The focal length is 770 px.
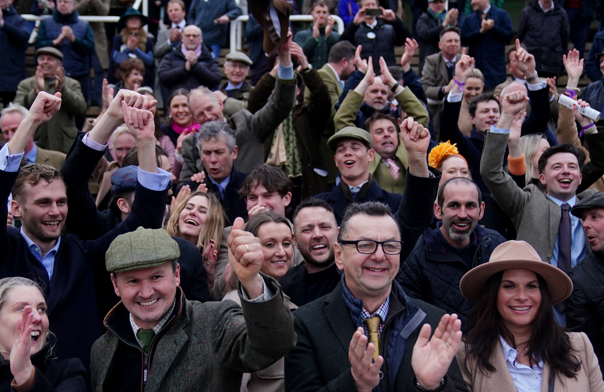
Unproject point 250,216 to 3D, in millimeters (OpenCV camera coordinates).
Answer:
(-298, 120, 4433)

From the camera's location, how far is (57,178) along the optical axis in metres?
3.91

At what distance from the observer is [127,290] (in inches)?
121

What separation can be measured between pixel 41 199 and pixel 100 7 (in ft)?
27.8

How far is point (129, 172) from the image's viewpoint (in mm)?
5184

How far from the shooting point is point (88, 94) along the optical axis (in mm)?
10270

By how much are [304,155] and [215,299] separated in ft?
9.13

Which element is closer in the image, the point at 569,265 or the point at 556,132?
the point at 569,265

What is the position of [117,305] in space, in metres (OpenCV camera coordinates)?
(-0.78, 0.46, 3.20)

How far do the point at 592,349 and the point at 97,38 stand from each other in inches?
374

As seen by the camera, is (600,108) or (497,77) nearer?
(600,108)

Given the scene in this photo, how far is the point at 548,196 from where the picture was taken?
5.29 metres

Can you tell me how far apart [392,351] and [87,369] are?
150cm

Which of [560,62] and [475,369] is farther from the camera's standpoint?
[560,62]

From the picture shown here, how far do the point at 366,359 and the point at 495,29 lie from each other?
28.2 ft

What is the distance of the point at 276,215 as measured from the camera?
434 cm

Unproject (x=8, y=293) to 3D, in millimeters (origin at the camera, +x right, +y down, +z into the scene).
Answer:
(-1241, 410, 3192)

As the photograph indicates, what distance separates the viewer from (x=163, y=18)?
1281cm

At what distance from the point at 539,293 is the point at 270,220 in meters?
1.51

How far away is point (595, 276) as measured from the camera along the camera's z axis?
4.52 m

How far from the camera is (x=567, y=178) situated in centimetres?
524

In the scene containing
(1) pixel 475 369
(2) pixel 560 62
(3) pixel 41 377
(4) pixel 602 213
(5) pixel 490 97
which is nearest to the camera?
(3) pixel 41 377

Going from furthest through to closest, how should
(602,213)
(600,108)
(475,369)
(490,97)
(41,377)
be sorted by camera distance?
(600,108) → (490,97) → (602,213) → (475,369) → (41,377)
